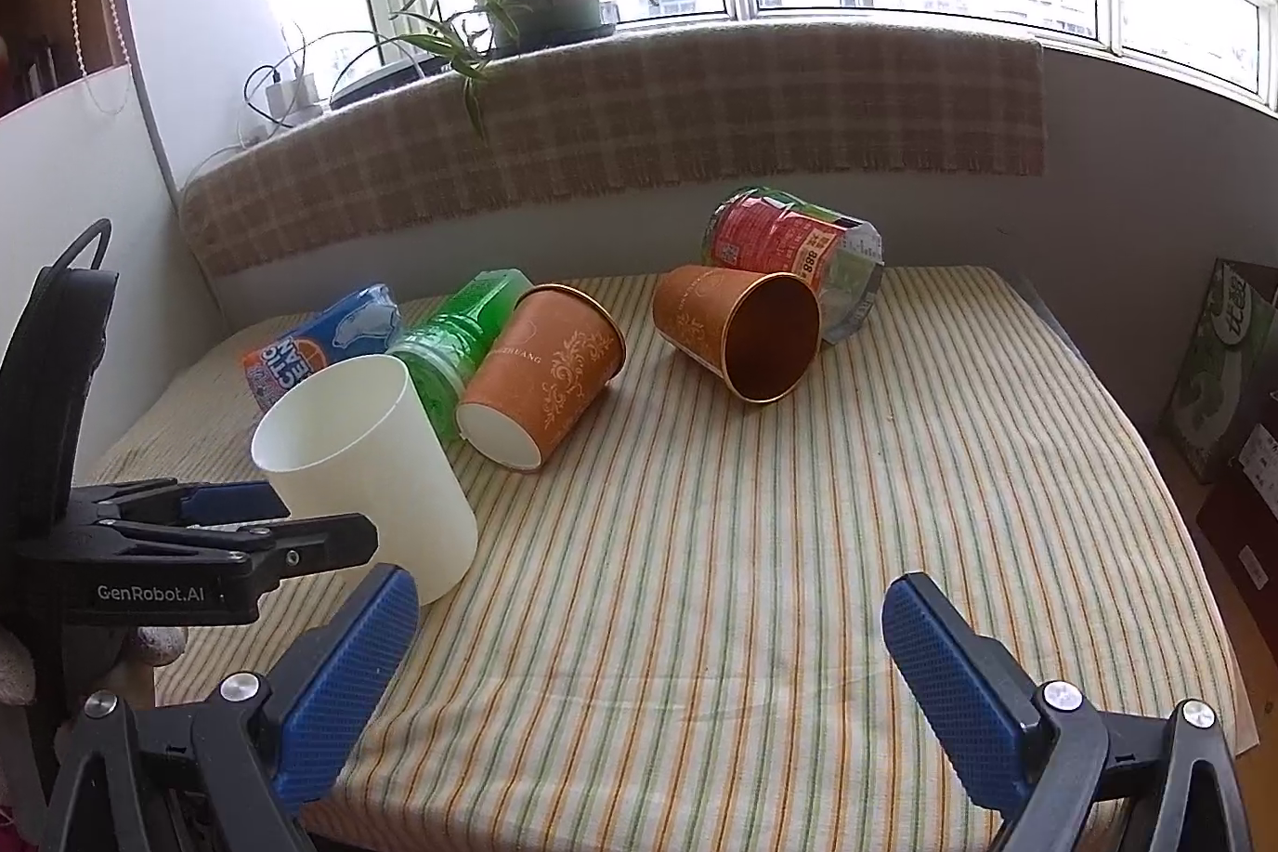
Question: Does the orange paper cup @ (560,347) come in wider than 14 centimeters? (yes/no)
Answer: no

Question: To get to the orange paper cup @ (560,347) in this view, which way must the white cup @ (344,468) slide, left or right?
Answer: right

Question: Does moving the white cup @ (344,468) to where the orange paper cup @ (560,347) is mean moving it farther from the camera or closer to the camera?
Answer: farther

